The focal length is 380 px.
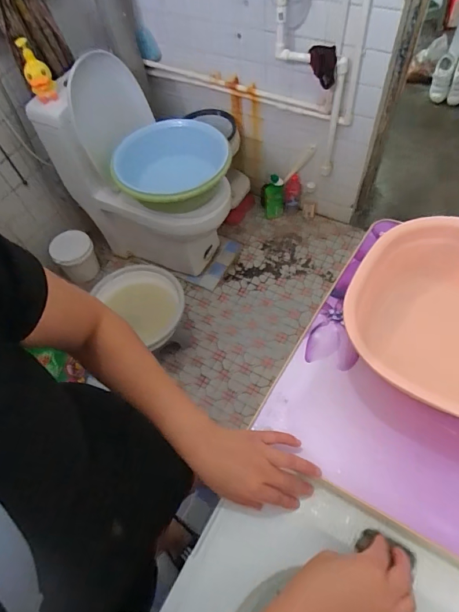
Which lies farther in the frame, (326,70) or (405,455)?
(326,70)

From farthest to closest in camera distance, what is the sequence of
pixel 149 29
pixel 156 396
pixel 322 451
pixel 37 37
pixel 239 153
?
pixel 239 153, pixel 149 29, pixel 37 37, pixel 322 451, pixel 156 396

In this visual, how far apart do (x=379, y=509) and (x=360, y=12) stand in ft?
4.47

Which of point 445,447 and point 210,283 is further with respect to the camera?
point 210,283

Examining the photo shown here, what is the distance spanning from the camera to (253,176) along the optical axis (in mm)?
1882

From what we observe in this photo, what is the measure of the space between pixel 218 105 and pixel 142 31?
414mm

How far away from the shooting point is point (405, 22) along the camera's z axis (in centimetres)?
118.3

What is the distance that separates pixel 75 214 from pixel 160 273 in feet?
2.09

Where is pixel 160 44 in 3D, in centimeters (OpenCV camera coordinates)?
(-29.5, -111.1, 160.1)

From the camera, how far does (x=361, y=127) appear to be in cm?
144.1

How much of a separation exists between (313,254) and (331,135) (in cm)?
51.9

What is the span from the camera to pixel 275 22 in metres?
1.26

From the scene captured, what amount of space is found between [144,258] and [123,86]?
2.464ft

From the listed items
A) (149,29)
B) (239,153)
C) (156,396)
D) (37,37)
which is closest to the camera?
(156,396)

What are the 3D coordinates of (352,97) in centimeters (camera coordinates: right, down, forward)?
(45.1, -76.7, 138.4)

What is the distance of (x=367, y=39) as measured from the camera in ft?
3.91

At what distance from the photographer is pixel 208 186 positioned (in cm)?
136.2

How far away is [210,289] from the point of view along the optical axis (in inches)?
67.92

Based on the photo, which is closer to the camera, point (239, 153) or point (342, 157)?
point (342, 157)

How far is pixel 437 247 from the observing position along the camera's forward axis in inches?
20.84

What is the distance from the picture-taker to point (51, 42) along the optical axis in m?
1.29

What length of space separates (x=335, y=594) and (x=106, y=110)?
4.844 ft

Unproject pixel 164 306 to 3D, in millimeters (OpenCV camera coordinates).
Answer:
(-241, 3, 1402)
